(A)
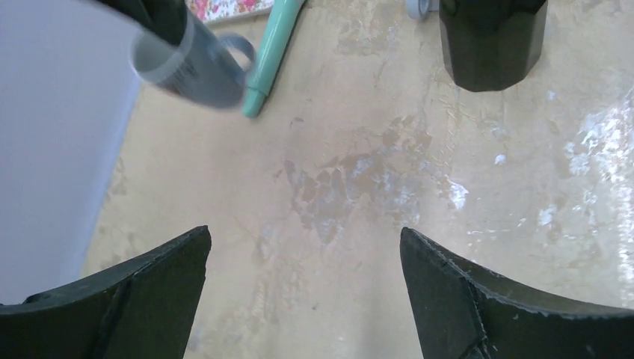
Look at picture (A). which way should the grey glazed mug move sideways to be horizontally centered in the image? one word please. right
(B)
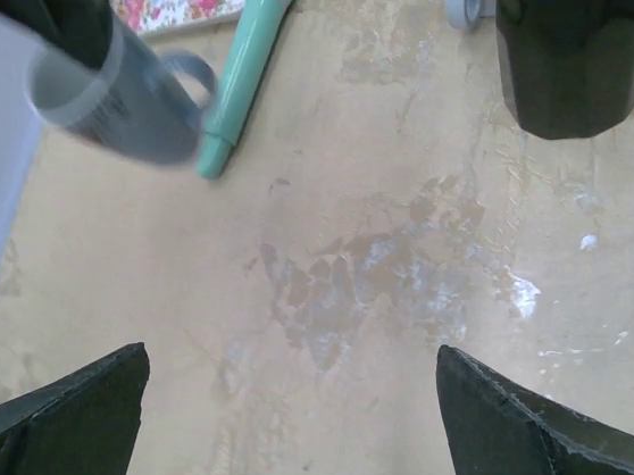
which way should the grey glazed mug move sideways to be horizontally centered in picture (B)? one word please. right
